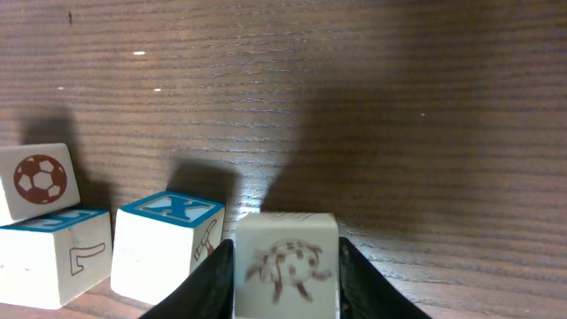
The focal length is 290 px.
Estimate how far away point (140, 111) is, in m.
0.126
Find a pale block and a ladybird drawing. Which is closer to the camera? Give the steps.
Pale block: pixel (56, 247), depth ~ 10.7 cm
Ladybird drawing: pixel (286, 265), depth ~ 8.5 cm
Comparison: 8.5 < 10.7
Answer: ladybird drawing
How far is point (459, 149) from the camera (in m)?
0.102
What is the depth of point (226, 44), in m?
0.115
